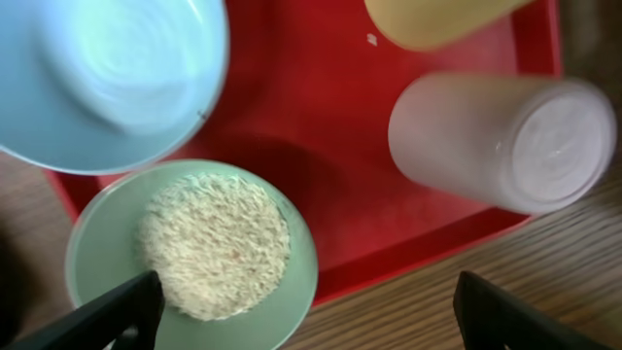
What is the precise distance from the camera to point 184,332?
0.615 ft

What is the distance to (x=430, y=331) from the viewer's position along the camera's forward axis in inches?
9.69

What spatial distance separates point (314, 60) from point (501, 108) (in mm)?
105

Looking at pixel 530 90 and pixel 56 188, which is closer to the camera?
pixel 530 90

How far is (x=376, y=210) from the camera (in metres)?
0.215

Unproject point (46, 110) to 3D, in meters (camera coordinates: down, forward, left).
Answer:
(-0.032, 0.153, 0.130)

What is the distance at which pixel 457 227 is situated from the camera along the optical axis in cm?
22.1

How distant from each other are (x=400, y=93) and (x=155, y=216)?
0.545ft

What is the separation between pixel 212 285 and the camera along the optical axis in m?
0.190

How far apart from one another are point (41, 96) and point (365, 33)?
175 mm

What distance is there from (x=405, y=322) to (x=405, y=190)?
107 mm

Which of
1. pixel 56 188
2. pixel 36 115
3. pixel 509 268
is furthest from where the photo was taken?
pixel 509 268

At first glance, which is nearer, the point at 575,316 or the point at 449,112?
the point at 449,112

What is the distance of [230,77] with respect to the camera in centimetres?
18.3

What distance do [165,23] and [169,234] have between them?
0.117 m

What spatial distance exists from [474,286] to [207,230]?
145 millimetres

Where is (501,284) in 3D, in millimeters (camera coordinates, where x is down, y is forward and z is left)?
(85, 245, -149)

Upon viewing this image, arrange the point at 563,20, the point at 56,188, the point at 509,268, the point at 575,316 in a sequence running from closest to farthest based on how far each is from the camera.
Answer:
the point at 56,188 → the point at 563,20 → the point at 509,268 → the point at 575,316

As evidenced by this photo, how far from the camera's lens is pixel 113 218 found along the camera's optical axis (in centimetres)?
15.5

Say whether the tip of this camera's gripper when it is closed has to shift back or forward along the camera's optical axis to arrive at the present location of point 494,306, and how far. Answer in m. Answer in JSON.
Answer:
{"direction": "back", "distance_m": 0.019}

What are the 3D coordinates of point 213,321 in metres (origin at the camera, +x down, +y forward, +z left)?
(0.091, 0.197, 0.061)

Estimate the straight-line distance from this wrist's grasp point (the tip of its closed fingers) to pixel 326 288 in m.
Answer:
0.120

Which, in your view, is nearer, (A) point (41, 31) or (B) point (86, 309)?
(B) point (86, 309)

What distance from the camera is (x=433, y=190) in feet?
0.711

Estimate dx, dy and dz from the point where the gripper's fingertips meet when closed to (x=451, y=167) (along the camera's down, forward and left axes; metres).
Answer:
(-0.038, 0.051, -0.066)

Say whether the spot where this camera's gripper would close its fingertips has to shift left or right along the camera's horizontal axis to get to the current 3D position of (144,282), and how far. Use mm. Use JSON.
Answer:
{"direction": "left", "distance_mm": 45}

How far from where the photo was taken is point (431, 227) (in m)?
0.223
